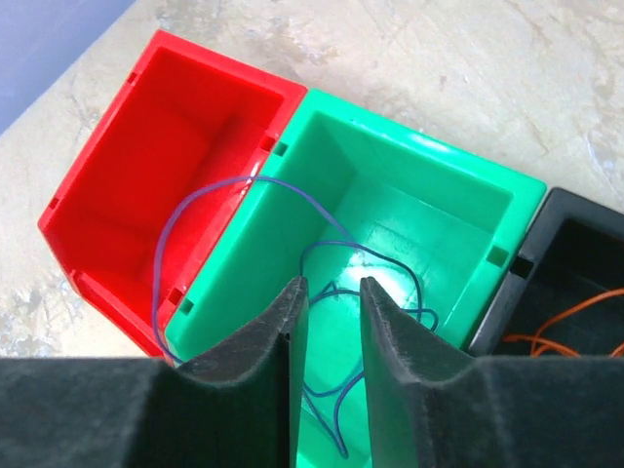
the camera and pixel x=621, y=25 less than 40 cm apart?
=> yes
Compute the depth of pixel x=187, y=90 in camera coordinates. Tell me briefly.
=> Measured from the camera, pixel x=187, y=90 is 28.8 cm away.
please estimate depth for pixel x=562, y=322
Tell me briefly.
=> In this image, the depth of pixel x=562, y=322 is roughly 20.3 cm.
